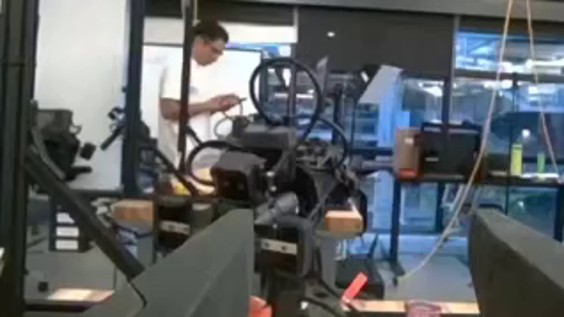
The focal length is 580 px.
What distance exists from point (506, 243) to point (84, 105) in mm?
3450

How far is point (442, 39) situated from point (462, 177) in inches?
42.89

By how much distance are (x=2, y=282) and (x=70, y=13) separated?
2932 mm

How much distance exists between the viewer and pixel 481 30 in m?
4.239

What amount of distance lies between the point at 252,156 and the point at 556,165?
13.775ft

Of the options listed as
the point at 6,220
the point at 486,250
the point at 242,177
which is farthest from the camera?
the point at 6,220

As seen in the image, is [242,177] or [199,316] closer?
[199,316]

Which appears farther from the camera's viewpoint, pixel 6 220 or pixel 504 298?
pixel 6 220

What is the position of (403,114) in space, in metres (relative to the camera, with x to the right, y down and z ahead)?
(0.900, -0.329, 4.184)

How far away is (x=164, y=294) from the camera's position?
0.239ft

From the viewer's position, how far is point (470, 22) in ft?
13.911

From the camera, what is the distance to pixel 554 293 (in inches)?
2.93

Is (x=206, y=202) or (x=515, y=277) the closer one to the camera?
(x=515, y=277)

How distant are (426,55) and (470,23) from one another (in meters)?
0.426

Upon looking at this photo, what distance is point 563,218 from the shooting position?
421.4 centimetres

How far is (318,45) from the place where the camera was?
423.0 centimetres

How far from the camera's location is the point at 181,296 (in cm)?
7.2

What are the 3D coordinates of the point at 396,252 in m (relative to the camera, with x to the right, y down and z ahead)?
(0.786, 0.638, 3.903)

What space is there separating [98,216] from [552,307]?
29.51 inches

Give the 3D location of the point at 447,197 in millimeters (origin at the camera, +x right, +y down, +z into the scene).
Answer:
(1192, 277, 4058)

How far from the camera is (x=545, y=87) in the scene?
425.0cm

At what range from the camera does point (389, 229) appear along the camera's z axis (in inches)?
156.82

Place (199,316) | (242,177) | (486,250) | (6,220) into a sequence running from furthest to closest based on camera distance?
1. (6,220)
2. (242,177)
3. (486,250)
4. (199,316)
